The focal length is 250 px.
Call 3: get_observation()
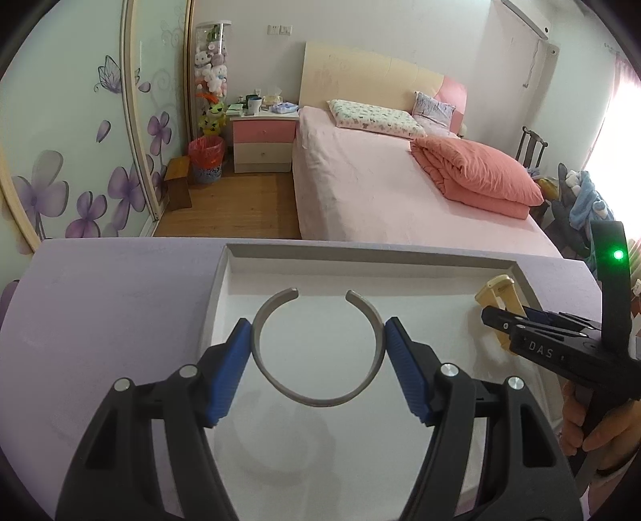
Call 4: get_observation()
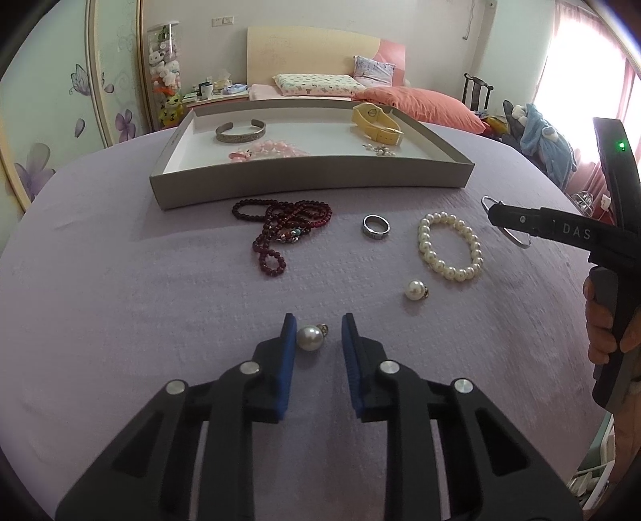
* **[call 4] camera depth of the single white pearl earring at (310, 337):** 11.8 cm
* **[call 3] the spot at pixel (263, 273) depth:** 20.2 cm
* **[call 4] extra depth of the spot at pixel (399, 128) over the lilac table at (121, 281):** 16.4 cm
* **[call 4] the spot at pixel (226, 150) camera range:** 24.9 cm
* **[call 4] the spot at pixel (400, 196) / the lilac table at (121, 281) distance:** 24.5 cm
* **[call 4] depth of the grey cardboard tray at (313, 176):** 19.5 cm
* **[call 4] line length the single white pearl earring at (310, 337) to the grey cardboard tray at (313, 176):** 13.3 cm
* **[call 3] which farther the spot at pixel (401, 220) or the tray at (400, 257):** the spot at pixel (401, 220)
